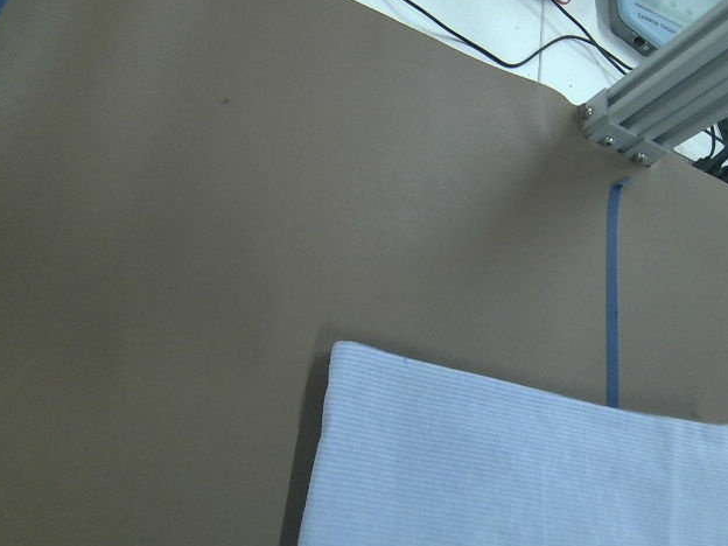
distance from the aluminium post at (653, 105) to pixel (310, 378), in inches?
11.7 inches
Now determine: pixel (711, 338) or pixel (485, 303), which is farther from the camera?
pixel (711, 338)
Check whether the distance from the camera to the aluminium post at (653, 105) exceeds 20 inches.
no
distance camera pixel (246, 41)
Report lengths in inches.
12.8 inches
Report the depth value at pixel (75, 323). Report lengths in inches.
9.4 inches
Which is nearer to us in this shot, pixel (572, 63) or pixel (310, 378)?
pixel (310, 378)
